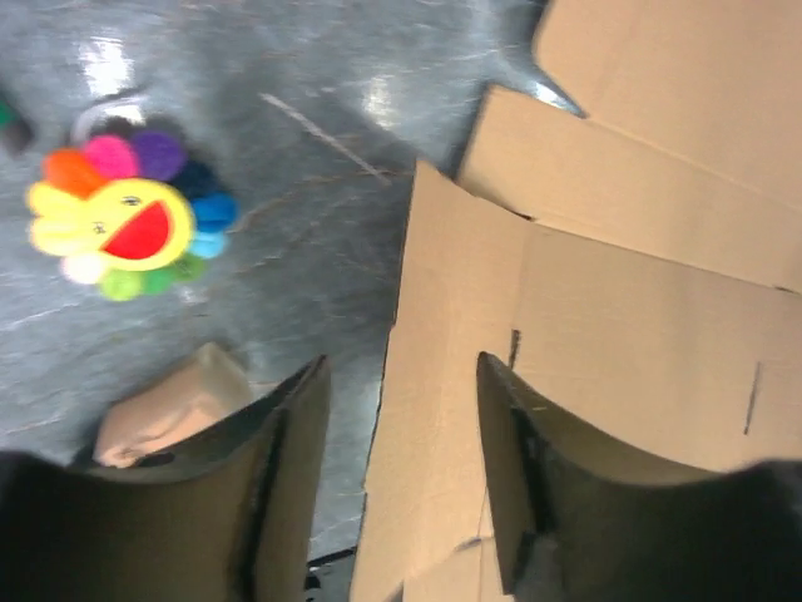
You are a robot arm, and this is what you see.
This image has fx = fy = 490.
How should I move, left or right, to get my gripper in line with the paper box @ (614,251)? Right.
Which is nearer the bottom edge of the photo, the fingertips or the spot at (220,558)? The spot at (220,558).
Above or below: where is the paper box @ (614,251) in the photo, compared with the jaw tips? Above.
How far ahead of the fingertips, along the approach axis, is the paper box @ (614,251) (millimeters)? Around 142 mm.
